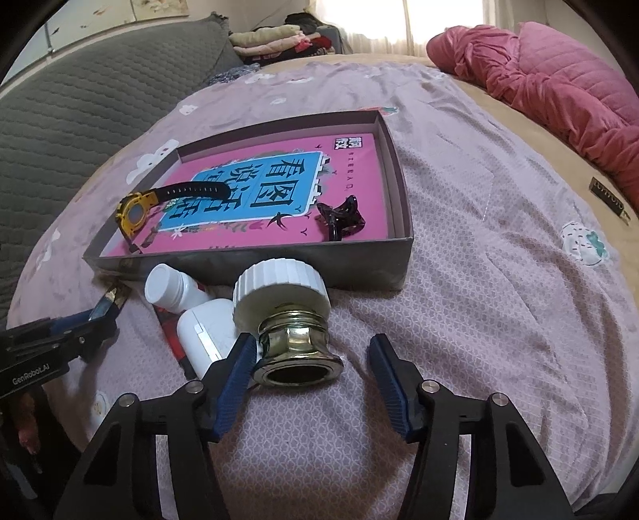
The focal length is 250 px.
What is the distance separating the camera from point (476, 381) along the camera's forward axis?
0.312ft

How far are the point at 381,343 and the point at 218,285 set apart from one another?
0.115 meters

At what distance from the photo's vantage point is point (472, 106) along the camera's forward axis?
32.0cm

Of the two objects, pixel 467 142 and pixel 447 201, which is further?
pixel 467 142

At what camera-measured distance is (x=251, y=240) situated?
17.5 centimetres

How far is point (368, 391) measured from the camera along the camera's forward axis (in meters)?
0.111

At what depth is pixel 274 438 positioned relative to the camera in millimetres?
103

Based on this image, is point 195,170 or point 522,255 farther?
point 195,170

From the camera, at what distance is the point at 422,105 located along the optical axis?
13.04 inches

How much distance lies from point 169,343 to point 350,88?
22.40 inches

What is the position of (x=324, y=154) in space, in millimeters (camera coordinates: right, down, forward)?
(10, -127, 240)

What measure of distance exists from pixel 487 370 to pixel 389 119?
0.345 metres

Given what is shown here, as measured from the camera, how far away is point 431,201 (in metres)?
0.167

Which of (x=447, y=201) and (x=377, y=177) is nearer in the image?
(x=447, y=201)

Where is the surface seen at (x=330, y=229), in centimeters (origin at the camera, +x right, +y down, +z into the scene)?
(0.9, -2.8, 14.8)

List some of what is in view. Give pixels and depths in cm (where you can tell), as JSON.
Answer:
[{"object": "white case", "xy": [204, 336], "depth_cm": 12.3}, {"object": "grey quilted headboard", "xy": [80, 108]}, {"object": "white ribbed cap", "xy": [281, 288], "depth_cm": 11.2}, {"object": "white pill bottle", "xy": [172, 290], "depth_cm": 12.6}]

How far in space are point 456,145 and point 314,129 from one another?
17.8 centimetres

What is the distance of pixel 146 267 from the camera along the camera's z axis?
155 millimetres
